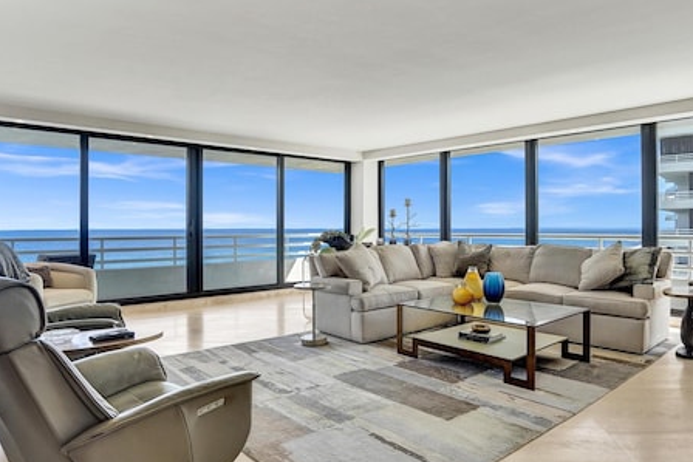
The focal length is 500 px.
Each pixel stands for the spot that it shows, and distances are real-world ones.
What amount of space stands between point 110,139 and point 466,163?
4.91m

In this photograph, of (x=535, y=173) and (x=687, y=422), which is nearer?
(x=687, y=422)

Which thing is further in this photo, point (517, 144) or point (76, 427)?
point (517, 144)

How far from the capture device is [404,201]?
8.29 meters

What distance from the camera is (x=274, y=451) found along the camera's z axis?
2.51 meters

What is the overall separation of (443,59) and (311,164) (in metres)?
4.92

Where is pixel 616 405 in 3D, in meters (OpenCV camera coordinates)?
(1.64, 1.06, 2.86)

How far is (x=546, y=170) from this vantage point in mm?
6244

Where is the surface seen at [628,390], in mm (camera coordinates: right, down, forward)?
(1869, 1054, 3108)

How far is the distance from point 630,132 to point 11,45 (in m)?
5.80

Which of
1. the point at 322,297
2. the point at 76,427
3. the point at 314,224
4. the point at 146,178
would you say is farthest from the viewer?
the point at 314,224

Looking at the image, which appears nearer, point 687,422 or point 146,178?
point 687,422

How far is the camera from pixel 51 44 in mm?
3619

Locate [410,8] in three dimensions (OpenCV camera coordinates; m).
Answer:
(0.38, -1.31, 2.84)

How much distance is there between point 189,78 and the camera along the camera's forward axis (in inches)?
174

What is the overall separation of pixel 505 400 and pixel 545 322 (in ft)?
2.28

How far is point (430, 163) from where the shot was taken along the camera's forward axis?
8013 millimetres

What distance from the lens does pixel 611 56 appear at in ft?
11.4

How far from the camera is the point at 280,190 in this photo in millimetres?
7989

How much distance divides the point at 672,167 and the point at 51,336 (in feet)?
18.8

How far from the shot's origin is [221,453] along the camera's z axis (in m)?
1.80

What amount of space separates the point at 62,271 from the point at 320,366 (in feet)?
10.7

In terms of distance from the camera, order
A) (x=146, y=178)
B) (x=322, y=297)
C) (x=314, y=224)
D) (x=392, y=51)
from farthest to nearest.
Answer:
(x=314, y=224) → (x=146, y=178) → (x=322, y=297) → (x=392, y=51)
